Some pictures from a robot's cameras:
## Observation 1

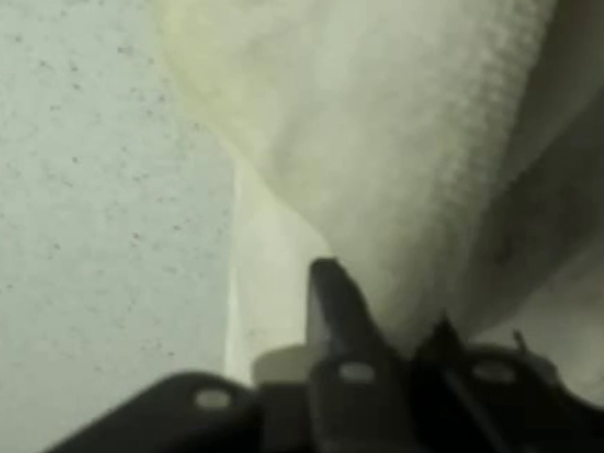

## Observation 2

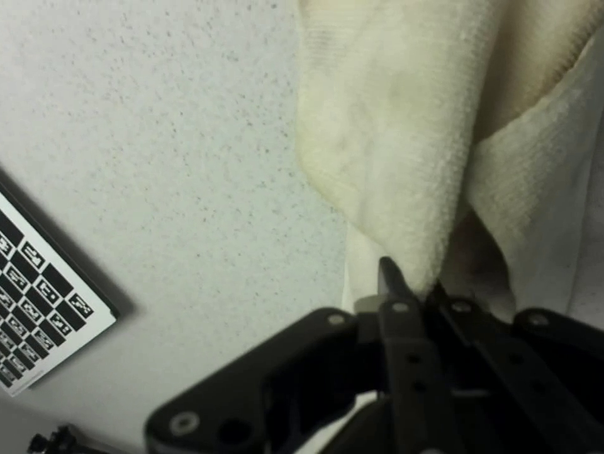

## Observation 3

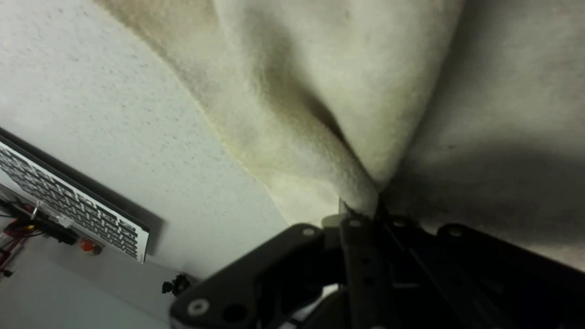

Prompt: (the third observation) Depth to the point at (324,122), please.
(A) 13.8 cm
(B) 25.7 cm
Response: (A) 13.8 cm

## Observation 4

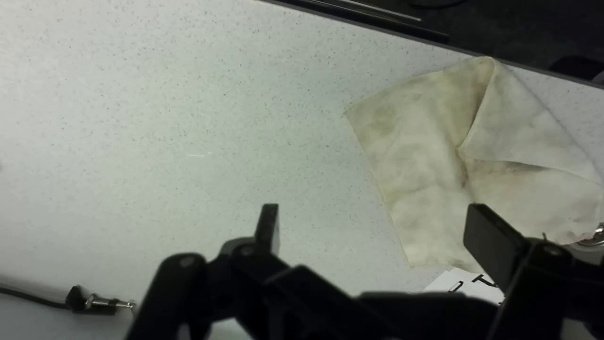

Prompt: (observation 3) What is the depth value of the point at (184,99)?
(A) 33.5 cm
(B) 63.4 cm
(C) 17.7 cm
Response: (C) 17.7 cm

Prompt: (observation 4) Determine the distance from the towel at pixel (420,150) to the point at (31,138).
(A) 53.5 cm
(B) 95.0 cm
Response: (A) 53.5 cm

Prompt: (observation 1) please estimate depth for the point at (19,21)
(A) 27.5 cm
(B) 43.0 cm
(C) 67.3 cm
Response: (A) 27.5 cm

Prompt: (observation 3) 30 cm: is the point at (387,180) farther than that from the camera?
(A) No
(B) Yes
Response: (A) No

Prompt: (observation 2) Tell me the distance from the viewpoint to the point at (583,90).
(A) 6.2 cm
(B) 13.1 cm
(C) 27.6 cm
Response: (B) 13.1 cm

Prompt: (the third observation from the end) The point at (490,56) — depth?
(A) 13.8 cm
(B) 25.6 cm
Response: (A) 13.8 cm

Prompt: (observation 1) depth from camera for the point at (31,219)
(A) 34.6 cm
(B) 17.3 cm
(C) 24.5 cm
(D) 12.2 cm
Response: (A) 34.6 cm

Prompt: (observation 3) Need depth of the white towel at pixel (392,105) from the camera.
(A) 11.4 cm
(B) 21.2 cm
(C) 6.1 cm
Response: (A) 11.4 cm

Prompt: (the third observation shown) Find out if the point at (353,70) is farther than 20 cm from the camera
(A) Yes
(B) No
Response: (B) No

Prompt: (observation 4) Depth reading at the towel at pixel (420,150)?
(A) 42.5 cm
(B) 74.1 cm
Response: (A) 42.5 cm

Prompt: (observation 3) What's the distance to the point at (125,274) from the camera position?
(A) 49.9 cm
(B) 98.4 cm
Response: (B) 98.4 cm

